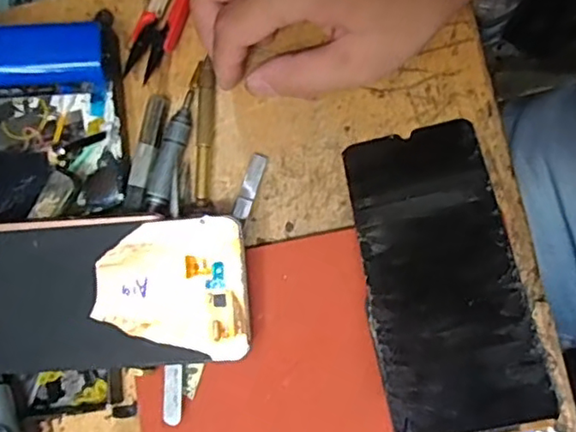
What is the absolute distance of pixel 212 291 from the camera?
303mm

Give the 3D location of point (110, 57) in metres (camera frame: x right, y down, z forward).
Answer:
(-0.096, -0.087, 0.335)

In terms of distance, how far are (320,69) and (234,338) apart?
137mm

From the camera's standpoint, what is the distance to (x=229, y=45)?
29.4 centimetres

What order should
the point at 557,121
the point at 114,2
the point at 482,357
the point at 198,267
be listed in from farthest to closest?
the point at 557,121 → the point at 114,2 → the point at 198,267 → the point at 482,357

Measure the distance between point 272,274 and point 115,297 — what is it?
7.8 centimetres

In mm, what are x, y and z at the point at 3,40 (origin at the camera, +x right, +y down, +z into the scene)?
(-144, -90, 317)

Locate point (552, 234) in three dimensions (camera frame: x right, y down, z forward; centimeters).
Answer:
(20.5, 1.4, 45.7)

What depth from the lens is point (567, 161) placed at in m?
0.441

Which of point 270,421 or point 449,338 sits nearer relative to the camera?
point 449,338

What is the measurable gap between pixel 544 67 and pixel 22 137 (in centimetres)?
73.5

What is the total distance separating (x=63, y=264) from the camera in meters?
0.318

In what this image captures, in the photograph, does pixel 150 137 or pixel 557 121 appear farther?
pixel 557 121

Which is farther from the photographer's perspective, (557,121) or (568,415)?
(557,121)

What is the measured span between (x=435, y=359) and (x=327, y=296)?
2.68 inches

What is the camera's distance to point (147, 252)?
30.9 cm

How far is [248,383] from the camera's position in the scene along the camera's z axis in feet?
1.032

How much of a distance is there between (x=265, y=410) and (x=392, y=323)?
8.2 centimetres

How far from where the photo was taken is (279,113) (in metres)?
0.330

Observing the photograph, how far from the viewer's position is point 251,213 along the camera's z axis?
0.326m

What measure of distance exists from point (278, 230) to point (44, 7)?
0.196 metres

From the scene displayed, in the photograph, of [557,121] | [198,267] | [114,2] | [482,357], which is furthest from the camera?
[557,121]

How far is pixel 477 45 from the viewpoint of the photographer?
1.018 feet
